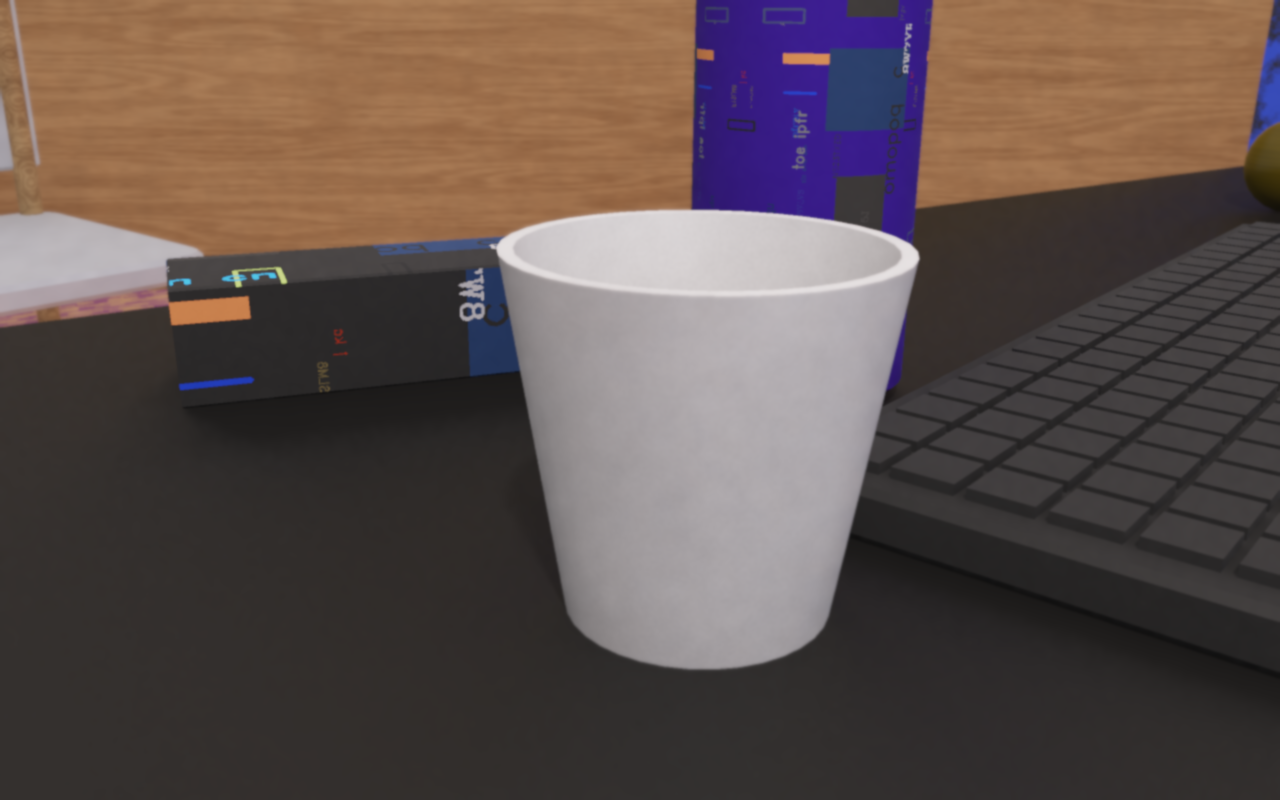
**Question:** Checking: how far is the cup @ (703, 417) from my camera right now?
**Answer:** It's roughly 195 millimeters from the lens.

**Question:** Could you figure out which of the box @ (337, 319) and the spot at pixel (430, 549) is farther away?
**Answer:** The box @ (337, 319), I'd say.

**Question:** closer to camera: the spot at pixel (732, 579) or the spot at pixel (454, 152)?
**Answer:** Closer: the spot at pixel (732, 579)

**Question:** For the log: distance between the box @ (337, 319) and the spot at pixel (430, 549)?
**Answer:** roughly 124 millimeters

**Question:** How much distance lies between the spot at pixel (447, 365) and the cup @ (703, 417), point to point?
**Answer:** About 204 millimeters, straight-line.

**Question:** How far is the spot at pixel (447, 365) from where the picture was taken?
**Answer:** Estimated at 384 millimeters.

